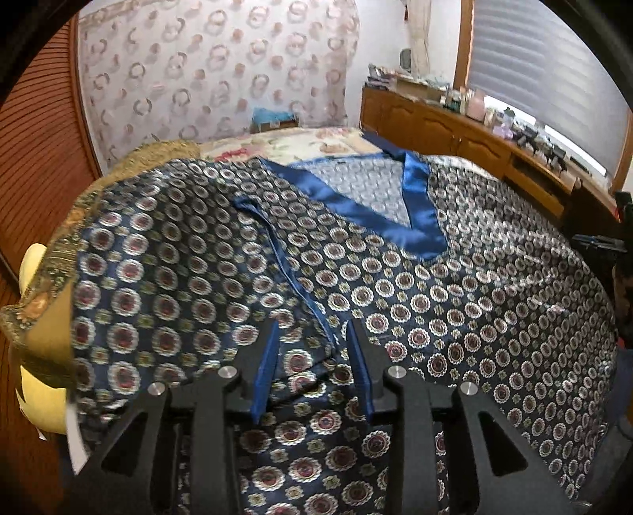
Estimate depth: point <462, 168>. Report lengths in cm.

roughly 35.7 centimeters

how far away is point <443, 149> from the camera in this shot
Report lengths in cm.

roughly 133.5 centimeters

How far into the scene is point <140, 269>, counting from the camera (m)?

roughly 0.111 meters

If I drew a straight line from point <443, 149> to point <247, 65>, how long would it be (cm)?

roughly 157.2 centimeters

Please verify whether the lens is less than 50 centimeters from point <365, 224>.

yes

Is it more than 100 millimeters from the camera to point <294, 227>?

yes

